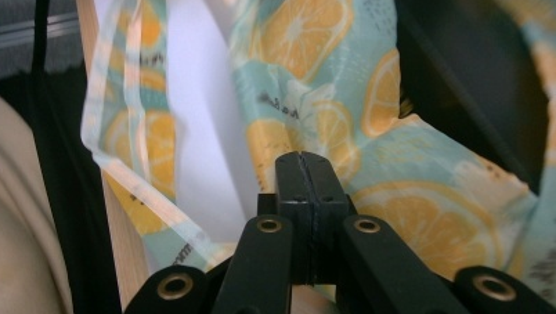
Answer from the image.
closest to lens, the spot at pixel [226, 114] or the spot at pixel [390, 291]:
the spot at pixel [390, 291]
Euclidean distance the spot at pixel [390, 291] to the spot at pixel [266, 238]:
2.7 centimeters
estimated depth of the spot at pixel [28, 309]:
15.2 centimeters
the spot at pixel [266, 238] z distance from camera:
6.7 centimeters
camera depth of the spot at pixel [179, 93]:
16.7 centimeters
